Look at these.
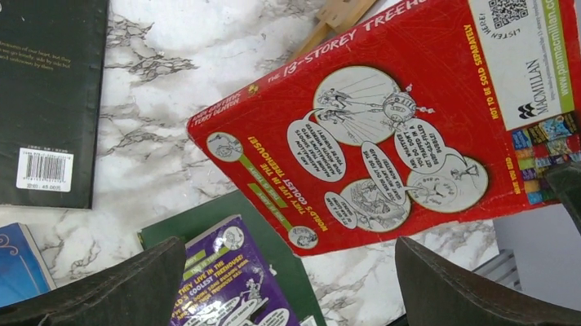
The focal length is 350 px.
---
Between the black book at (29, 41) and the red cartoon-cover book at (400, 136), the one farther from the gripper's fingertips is the black book.
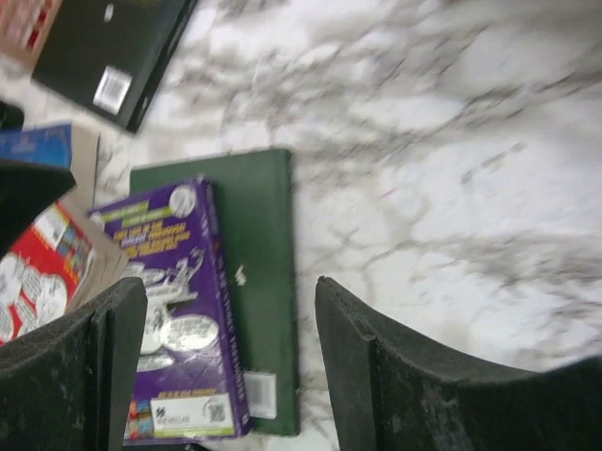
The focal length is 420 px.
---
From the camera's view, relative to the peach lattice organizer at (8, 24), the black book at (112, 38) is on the right.
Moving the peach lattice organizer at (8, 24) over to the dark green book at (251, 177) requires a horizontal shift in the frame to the right.
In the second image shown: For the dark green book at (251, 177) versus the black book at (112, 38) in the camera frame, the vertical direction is down.
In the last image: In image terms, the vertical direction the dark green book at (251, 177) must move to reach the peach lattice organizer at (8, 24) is up.
